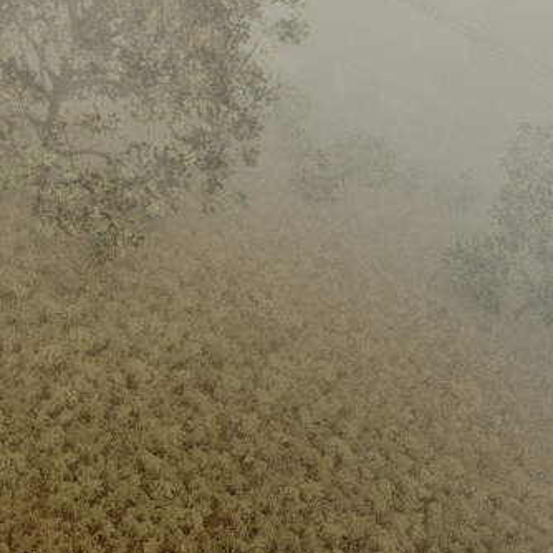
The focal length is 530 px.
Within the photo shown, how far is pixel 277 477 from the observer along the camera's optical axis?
1304 cm

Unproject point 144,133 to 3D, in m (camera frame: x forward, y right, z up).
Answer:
(27.40, -6.87, 7.31)

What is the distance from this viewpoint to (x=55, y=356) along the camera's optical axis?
1335 centimetres

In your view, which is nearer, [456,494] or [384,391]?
[456,494]

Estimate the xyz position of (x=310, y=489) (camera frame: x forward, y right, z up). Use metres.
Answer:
(13.67, 0.86, -5.61)

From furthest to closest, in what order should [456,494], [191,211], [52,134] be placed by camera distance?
[191,211], [456,494], [52,134]

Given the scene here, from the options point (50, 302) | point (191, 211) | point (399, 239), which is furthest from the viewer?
point (399, 239)

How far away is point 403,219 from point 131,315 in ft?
73.9

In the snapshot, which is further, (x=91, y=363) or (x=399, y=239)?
(x=399, y=239)

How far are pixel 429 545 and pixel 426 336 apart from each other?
11013 mm

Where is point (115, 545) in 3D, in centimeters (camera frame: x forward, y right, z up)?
(1048, -338, -562)

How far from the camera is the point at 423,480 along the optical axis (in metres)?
16.1

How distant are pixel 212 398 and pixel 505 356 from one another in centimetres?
1655

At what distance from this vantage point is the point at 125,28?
1310 centimetres

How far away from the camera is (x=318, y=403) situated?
1646cm

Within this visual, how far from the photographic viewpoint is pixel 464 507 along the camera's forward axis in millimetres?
15683

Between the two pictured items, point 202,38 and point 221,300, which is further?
point 221,300
